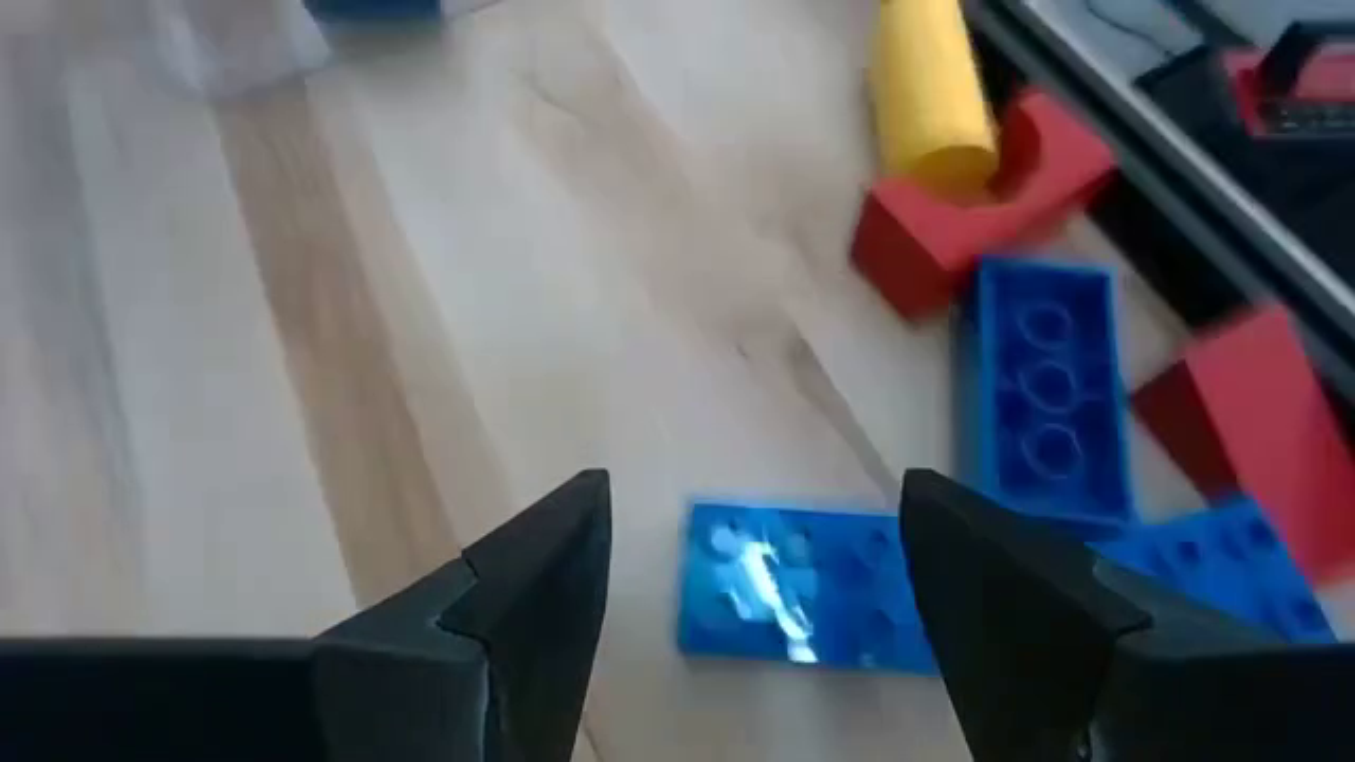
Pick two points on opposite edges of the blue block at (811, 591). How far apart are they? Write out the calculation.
Actual size ≈ 3.0 cm
Endpoints: (806, 661), (818, 514)
Apparent size = √((818 - 806)² + (661 - 514)²) = 147 px
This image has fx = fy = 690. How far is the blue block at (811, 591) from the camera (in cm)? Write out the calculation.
Distance from the camera = focal length · actual size / apparent size = 690 · 3.0 / 147 = 14.1 cm
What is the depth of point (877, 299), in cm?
18.9
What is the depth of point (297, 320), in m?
0.191
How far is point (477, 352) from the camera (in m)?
0.186
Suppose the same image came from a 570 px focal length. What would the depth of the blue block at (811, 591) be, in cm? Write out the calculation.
Distance from the camera = focal length · actual size / apparent size = 570 · 3.0 / 147 = 11.6 cm
